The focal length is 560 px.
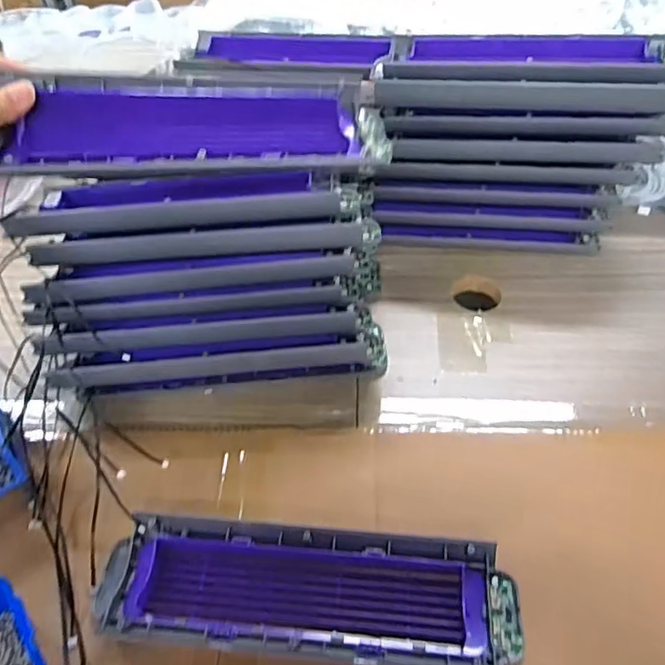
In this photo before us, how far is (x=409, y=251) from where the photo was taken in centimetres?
66.4

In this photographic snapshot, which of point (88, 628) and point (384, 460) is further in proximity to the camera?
point (384, 460)

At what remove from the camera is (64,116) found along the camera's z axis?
382mm

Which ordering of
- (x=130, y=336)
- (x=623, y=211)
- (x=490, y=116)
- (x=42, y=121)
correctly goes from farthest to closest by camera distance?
(x=623, y=211) > (x=490, y=116) > (x=130, y=336) > (x=42, y=121)

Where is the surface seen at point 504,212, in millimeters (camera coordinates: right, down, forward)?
(188, -131, 611)

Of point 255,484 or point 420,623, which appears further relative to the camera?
point 255,484

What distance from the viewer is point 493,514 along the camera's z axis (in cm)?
46.1

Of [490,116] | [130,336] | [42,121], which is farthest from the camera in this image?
[490,116]

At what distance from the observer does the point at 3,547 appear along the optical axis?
1.480 ft

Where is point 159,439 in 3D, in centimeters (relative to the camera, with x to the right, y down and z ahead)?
(-14.9, 9.2, 48.7)

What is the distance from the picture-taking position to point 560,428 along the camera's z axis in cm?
48.7

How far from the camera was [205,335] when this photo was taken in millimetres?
475

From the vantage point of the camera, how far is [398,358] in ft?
1.823

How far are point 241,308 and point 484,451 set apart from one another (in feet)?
0.799

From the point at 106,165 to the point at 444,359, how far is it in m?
0.346

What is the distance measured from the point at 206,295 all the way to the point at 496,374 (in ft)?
0.922

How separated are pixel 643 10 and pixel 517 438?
53.4 centimetres

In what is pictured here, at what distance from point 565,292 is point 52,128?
50.2 cm

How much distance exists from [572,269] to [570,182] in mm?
97

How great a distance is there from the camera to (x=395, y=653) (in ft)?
1.228

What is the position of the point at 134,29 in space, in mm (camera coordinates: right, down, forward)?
(-492, -754, 1383)

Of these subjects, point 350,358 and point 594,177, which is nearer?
point 350,358

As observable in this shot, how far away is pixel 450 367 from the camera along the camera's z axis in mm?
544
